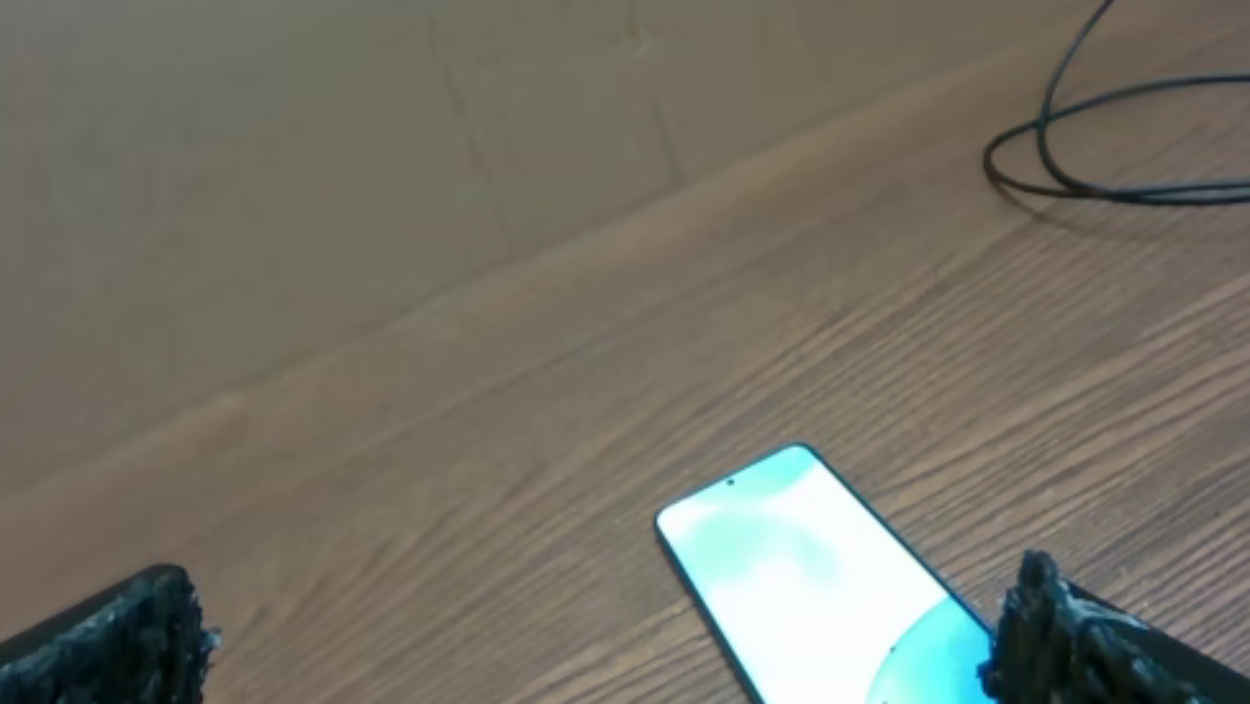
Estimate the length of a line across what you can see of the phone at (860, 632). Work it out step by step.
True size ≈ 7.4 cm
Edge pixels: (753, 694), (942, 585)
Size in pixels = √((942 - 753)² + (694 - 585)²) = 218 px
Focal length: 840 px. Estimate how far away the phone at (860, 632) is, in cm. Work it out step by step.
Depth = focal length · true size / size in pixels = 840 · 7.4 / 218 = 28.5 cm
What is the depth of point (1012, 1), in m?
0.742
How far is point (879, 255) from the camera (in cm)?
49.2
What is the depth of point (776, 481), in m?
0.345
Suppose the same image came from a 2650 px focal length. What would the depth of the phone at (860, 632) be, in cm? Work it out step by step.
Depth = focal length · true size / size in pixels = 2650 · 7.4 / 218 = 90.0 cm
